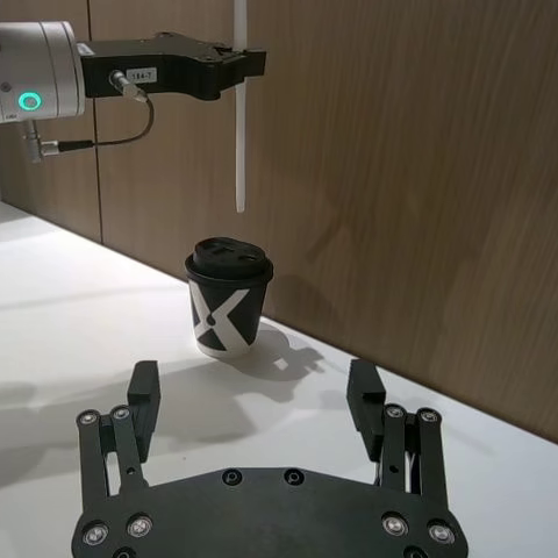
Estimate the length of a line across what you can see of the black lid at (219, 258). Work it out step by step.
Physical size ≈ 7.9 cm
Opposite edges: (188, 258), (267, 258)
Apparent size = 267 - 188 = 79 px
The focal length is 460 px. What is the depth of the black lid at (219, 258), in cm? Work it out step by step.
Distance = focal length × physical size / apparent size = 460 × 7.9 / 79 = 46.0 cm
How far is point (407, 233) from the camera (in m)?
0.420
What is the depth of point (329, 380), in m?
0.453
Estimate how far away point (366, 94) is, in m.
0.409
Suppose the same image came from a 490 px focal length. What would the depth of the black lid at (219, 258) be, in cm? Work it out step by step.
Distance = focal length × physical size / apparent size = 490 × 7.9 / 79 = 49.0 cm
